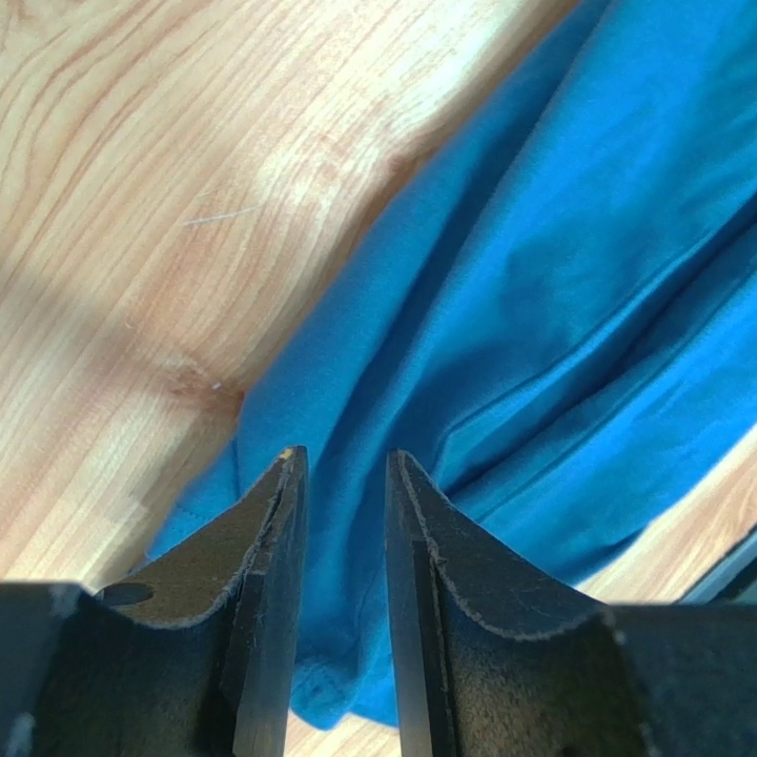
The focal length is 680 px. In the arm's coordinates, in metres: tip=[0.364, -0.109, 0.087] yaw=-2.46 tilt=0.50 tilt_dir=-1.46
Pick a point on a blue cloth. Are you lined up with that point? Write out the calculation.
Blue cloth: at (731, 156)
Where the gripper would land: (289, 360)
Error right in the picture ≈ 0.139 m
Error up in the picture ≈ 0.056 m
Picture right, in the arm's axes = (cos(yaw), sin(yaw)) = (cos(-2.46), sin(-2.46)) = (-0.777, -0.630)
Picture up, in the arm's axes = (-sin(yaw), cos(yaw)) = (0.630, -0.777)
Move = error right × picture right + error up × picture up = 0.139 × (-0.777, -0.630) + 0.056 × (0.630, -0.777) = (-0.073, -0.131) m
New position = tip + move = (0.364, -0.109) + (-0.073, -0.131) = (0.291, -0.240) m
Length of the move = √((-0.073)² + (-0.131)²) = 0.150 m
Lined up (within 0.02 m)? 0.150 ≥ 0.02, so no
